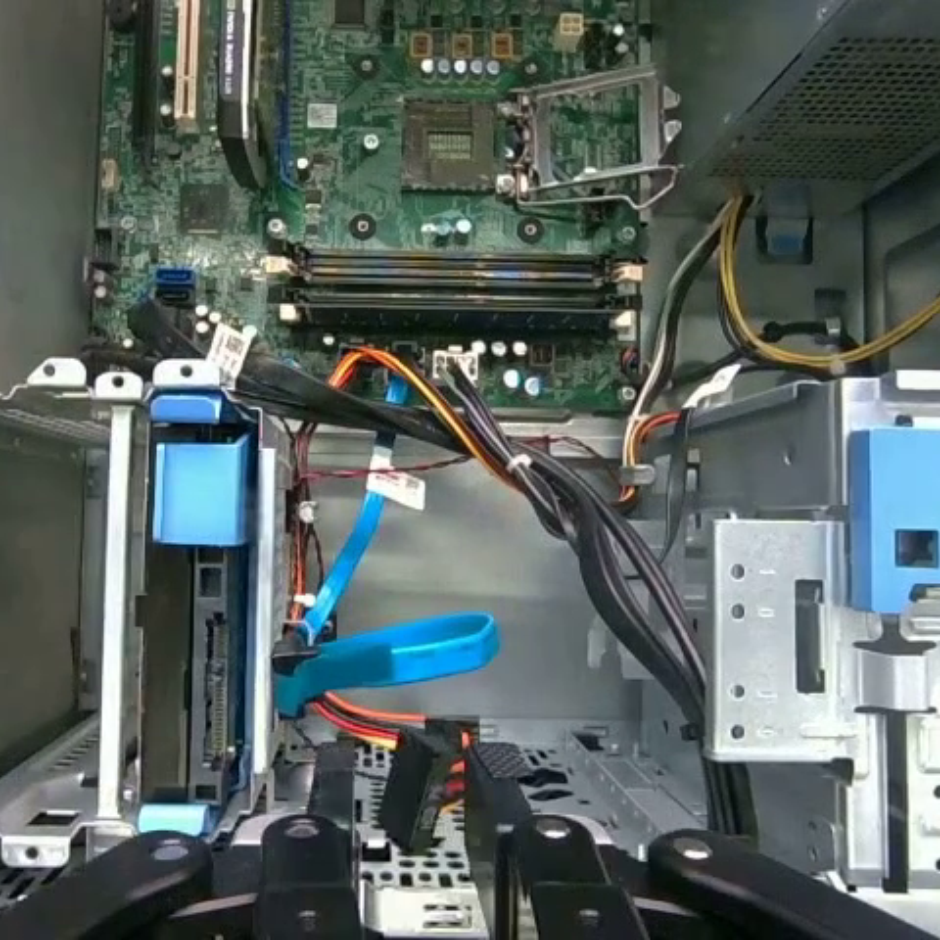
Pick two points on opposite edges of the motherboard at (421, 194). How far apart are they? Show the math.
True span ≈ 24.1 cm
Endpoints: (101, 173), (640, 209)
Span in pixels = √((640 − 101)² + (209 − 173)²) = 540 px
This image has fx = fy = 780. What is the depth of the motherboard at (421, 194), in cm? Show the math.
Depth = focal length × true span ÷ span in pixels = 780 × 24.1 ÷ 540 = 34.8 cm
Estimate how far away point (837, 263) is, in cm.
35.6
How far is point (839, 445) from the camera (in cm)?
19.9
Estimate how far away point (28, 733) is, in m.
0.275
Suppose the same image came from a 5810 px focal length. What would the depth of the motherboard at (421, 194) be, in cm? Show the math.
Depth = focal length × true span ÷ span in pixels = 5810 × 24.1 ÷ 540 = 259.3 cm
